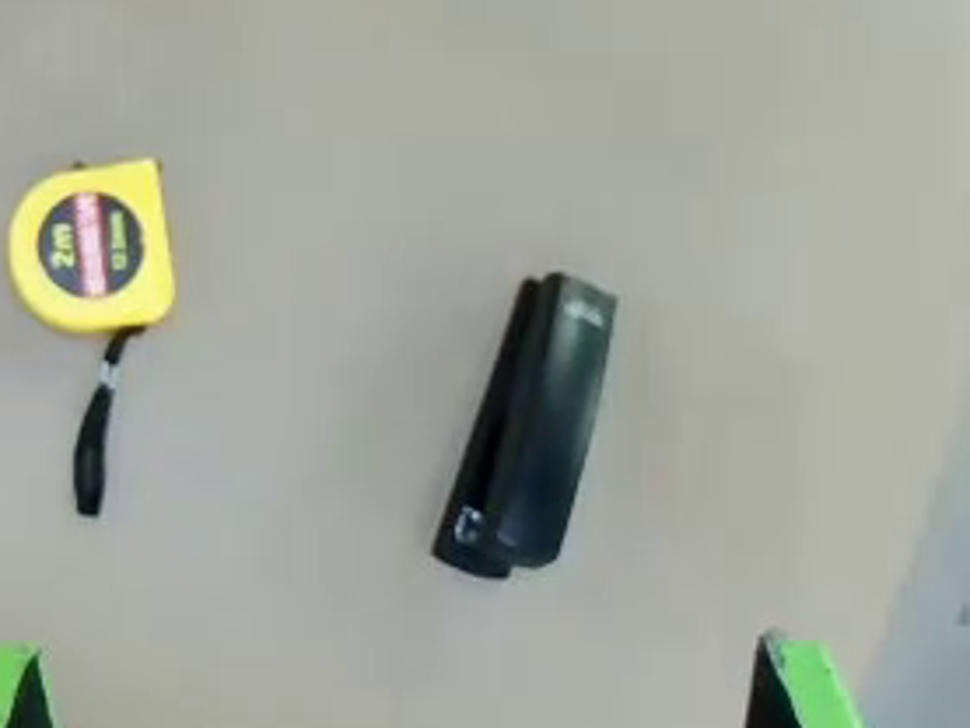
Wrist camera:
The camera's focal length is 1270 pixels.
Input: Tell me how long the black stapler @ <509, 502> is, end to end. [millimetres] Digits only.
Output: 115
